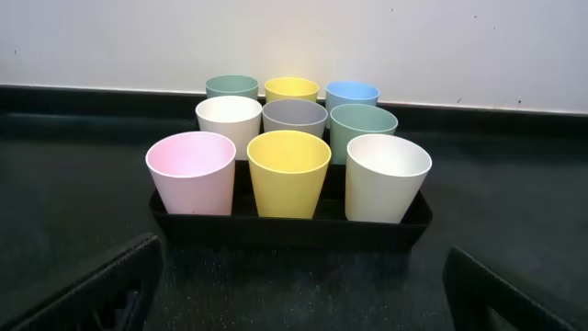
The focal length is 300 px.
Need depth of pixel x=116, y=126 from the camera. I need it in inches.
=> 19.8 in
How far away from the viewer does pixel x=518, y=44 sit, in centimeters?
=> 46.2 cm
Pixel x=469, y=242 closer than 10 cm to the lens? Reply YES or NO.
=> NO
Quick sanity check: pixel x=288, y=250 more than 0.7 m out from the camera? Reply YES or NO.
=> NO
